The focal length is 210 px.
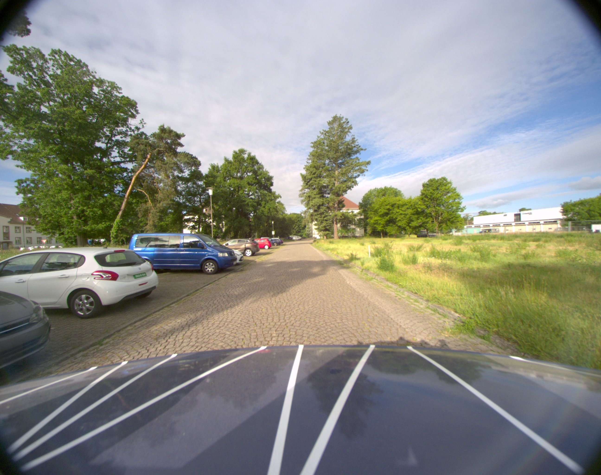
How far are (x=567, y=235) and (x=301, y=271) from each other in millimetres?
28499

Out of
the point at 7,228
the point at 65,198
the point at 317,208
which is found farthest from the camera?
the point at 7,228

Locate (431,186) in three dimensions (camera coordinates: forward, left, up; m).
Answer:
(38.63, -23.81, 9.75)

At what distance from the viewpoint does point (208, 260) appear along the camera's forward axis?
31.3ft

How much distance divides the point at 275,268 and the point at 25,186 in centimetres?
6679

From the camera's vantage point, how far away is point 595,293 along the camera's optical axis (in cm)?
531

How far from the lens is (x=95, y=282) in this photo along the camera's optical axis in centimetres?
445

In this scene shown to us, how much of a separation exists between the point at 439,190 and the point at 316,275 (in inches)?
1543

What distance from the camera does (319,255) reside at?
18.0 m

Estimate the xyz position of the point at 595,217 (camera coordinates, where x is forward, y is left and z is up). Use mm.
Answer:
(75816, -105534, 7931)

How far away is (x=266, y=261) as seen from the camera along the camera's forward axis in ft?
49.2

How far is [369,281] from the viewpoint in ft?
26.1

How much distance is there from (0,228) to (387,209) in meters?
120

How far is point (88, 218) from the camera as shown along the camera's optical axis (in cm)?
2991

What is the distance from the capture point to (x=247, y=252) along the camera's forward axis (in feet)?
61.1

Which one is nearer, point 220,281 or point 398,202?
point 220,281

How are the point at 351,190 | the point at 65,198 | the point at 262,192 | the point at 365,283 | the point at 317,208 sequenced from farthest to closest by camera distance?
the point at 262,192 > the point at 351,190 > the point at 317,208 > the point at 65,198 > the point at 365,283

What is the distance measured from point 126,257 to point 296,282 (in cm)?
508

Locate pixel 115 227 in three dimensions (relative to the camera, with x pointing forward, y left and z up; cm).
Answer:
(3070, 2710, 180)

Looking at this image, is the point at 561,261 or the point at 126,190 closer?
the point at 561,261

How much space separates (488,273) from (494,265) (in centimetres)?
108

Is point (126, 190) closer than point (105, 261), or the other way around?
point (105, 261)

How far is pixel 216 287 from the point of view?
7885 mm
